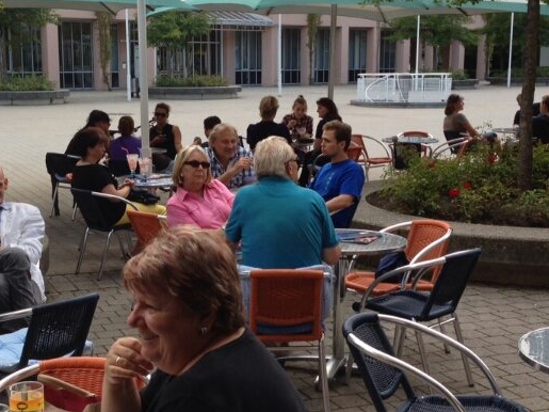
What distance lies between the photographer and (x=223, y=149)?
858 cm

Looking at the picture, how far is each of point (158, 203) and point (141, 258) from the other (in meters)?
6.71

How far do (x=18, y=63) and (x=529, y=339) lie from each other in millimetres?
40253

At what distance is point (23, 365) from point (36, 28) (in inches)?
1538

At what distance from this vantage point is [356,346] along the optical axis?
3.41 meters

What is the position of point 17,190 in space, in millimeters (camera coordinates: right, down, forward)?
(-3596, -219, 12532)

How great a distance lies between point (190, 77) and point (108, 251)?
30862mm

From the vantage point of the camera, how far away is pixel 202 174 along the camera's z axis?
6.10 metres

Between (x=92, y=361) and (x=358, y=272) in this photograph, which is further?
(x=358, y=272)

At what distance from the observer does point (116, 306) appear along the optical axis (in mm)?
6945

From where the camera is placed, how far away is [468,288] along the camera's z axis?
763 cm

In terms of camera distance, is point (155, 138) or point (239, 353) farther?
point (155, 138)

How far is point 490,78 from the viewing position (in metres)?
56.3

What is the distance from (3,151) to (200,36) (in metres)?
29.0

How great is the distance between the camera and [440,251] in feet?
19.2

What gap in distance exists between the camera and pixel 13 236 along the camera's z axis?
17.4ft

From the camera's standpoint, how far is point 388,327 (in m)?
6.47

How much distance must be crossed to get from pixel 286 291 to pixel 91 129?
3854mm

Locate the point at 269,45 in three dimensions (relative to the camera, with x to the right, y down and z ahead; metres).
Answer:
(-0.31, -8.51, 48.63)

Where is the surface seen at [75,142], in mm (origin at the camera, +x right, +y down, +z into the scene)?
(-2203, -703, 9949)

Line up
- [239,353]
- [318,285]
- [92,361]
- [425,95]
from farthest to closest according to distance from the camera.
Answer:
[425,95]
[318,285]
[92,361]
[239,353]

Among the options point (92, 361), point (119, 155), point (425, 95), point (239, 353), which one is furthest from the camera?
point (425, 95)

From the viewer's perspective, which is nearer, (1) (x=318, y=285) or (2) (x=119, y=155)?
(1) (x=318, y=285)
